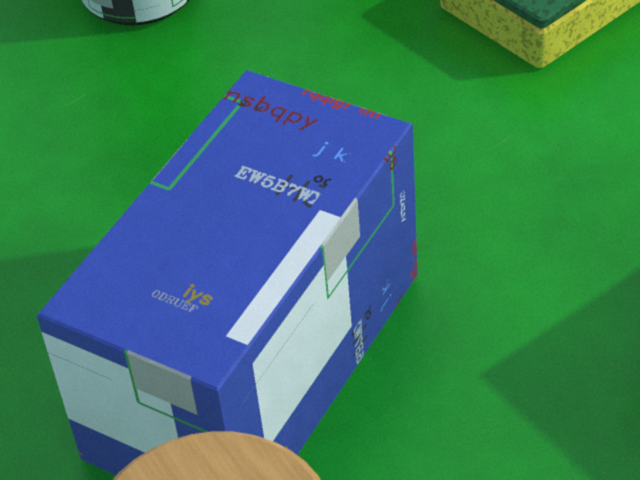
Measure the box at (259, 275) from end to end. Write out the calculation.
True size ≈ 15.5 cm
Edge pixels: (97, 466), (394, 118)
Apparent size = sqrt((394 - 97)^2 + (466 - 118)^2) = 458 px
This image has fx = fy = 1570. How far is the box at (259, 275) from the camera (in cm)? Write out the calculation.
Distance from the camera = focal length * true size / apparent size = 1570 * 15.5 / 458 = 53.1 cm
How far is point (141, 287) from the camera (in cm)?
48.6
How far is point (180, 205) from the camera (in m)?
0.509
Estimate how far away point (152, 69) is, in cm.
67.6
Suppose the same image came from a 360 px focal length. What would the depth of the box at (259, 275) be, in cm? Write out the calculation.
Distance from the camera = focal length * true size / apparent size = 360 * 15.5 / 458 = 12.2 cm
